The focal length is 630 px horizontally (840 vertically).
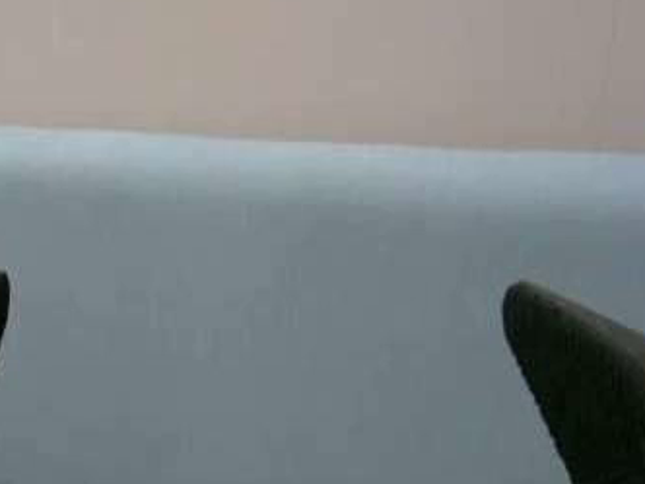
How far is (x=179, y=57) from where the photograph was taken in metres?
0.715

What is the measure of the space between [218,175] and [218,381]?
0.462 feet

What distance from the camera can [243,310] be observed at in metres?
0.544

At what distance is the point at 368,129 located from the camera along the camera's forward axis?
0.705 metres

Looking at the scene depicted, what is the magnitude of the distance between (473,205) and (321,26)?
0.267 metres

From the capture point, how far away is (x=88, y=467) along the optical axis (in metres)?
0.614

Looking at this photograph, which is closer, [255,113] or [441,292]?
[441,292]

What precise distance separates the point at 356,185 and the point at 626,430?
423 mm

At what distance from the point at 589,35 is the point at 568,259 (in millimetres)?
247

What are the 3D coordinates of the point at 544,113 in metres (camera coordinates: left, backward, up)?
(-0.217, -0.692, 0.094)

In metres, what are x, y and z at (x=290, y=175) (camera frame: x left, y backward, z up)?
(0.029, -0.530, 0.040)

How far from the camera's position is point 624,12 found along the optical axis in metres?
0.671

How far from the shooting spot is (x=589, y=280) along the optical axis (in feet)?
1.645

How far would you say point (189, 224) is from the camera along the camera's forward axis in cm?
53.6

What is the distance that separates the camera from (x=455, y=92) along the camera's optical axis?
69.6 cm
